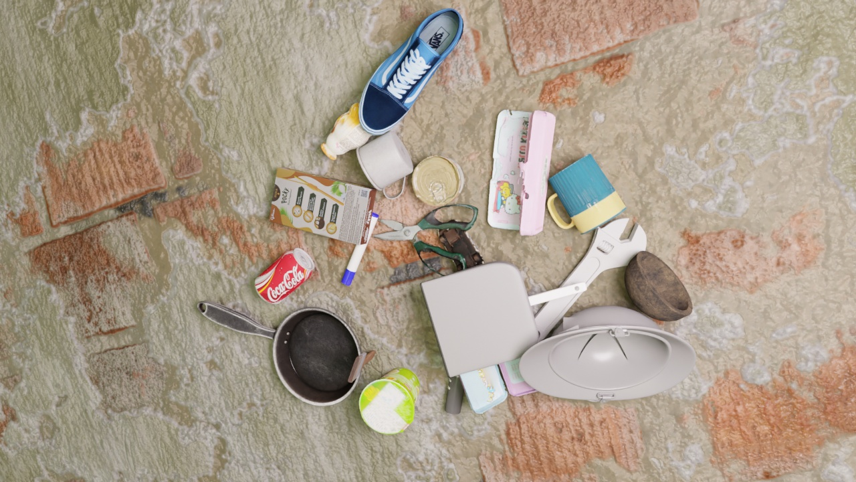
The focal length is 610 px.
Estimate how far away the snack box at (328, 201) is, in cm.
110.7
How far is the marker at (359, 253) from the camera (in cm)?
112.0
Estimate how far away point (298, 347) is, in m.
1.137
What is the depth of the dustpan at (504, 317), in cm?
100.5
